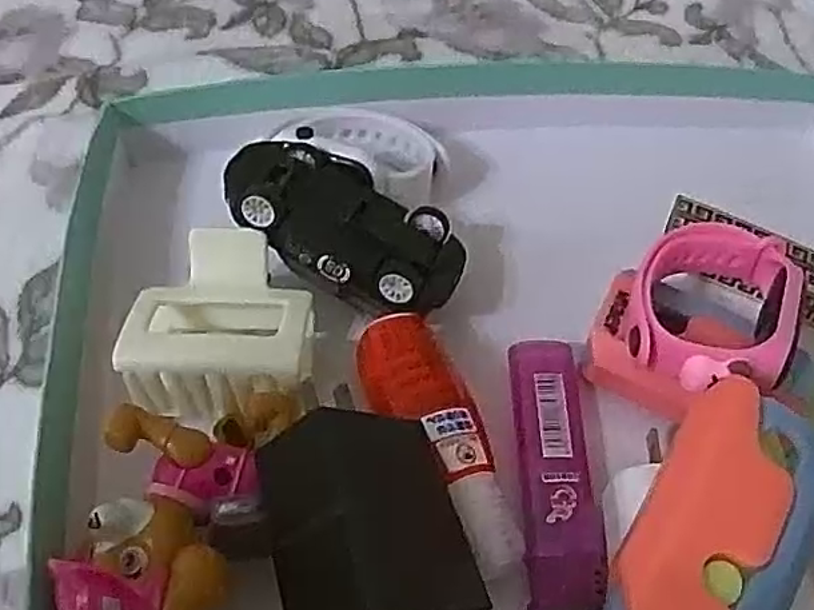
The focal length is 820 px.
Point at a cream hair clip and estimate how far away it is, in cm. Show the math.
Location: (208, 342)
Opposite edges: (122, 327), (312, 327)
Span in the image = 312 − 122 = 190 px
Real span ≈ 5.2 cm
Depth = focal length × real span ÷ span in the image = 820 × 5.2 ÷ 190 = 22.4 cm
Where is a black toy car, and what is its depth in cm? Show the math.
Location: (344, 224)
Opposite edges: (230, 159), (451, 297)
Span in the image = √((451 − 230)² + (297 − 159)²) = 261 px
Real span ≈ 7.6 cm
Depth = focal length × real span ÷ span in the image = 820 × 7.6 ÷ 261 = 23.9 cm
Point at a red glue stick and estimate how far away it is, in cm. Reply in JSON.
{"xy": [422, 409], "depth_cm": 21.2}
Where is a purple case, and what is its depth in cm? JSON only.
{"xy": [555, 482], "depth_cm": 20.9}
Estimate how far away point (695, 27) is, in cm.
32.6
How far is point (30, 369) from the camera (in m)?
0.257
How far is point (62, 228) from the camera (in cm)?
28.6
